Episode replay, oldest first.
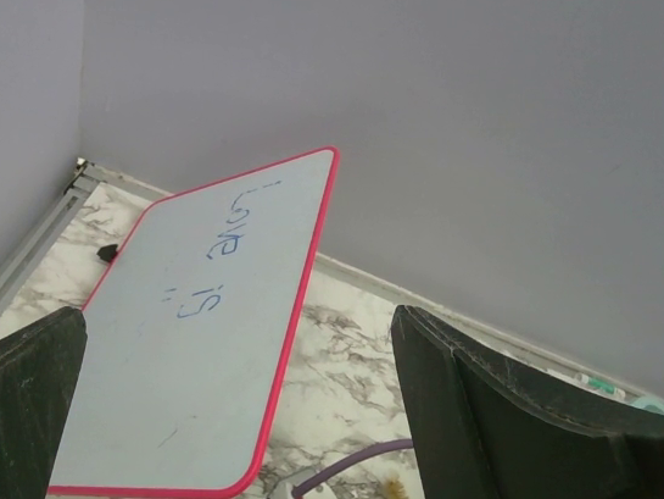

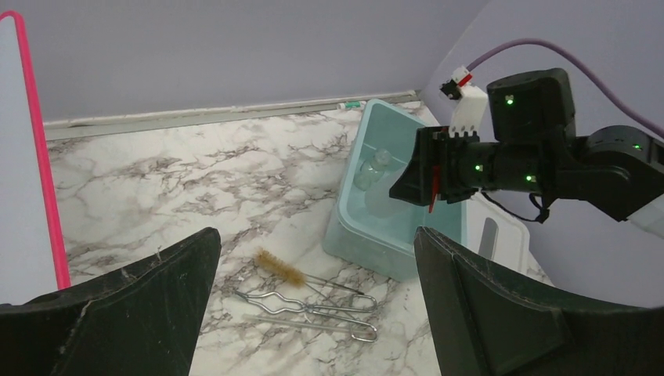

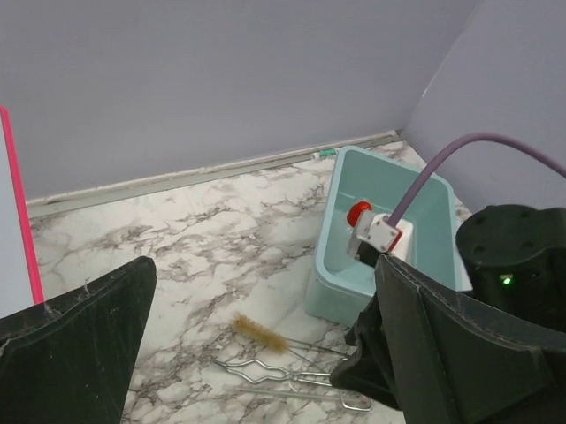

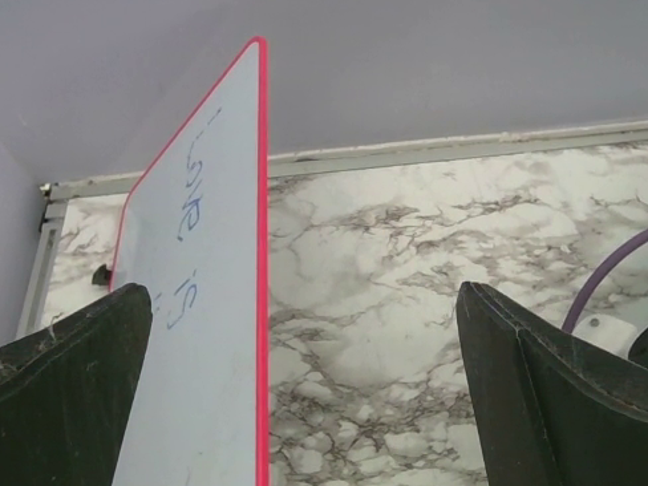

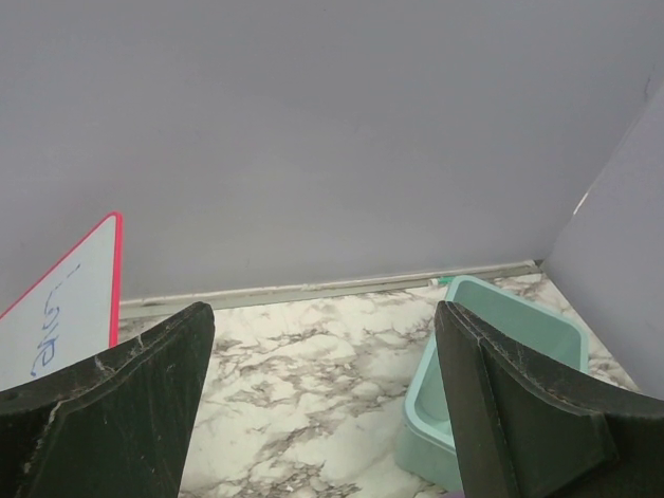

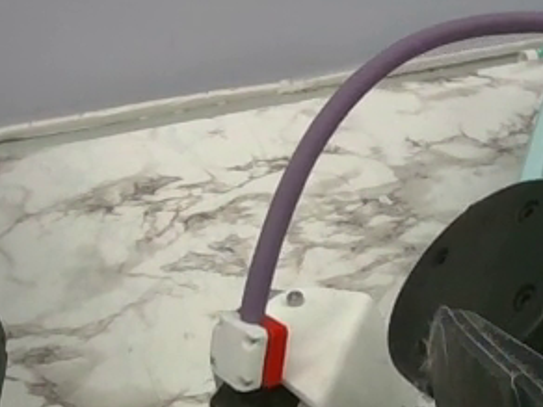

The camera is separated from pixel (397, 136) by 726 millimetres.
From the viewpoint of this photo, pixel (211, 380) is 533 millimetres away.
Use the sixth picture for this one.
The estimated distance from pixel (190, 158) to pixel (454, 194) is 225 millimetres.
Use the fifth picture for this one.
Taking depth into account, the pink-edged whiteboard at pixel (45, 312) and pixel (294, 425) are 343 millimetres apart.
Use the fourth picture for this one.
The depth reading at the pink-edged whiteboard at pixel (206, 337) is 401 millimetres.
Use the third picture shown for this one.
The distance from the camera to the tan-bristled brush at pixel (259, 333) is 551 millimetres.
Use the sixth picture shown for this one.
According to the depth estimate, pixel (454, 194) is 674 millimetres from the camera.
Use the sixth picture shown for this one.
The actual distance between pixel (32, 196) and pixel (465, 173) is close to 363 millimetres.
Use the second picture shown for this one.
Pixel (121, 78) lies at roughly 524 millimetres from the camera.
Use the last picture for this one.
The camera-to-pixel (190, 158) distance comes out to 692 millimetres.
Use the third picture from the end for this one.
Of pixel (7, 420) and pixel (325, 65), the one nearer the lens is pixel (7, 420).
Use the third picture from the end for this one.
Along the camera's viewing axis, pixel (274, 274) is 652 millimetres out.
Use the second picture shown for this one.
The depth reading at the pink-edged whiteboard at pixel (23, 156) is 273 millimetres.
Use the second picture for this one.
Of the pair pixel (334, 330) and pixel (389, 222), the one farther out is pixel (389, 222).
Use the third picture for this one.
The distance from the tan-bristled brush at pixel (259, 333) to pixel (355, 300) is 145 millimetres.
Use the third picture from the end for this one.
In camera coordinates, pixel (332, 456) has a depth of 541 millimetres.
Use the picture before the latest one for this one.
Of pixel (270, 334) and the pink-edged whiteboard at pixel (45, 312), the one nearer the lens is the pink-edged whiteboard at pixel (45, 312).
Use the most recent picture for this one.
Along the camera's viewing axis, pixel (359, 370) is 235 millimetres out.
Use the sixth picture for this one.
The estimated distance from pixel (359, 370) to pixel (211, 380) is 312 millimetres.
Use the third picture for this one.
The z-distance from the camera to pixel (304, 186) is 793 millimetres.
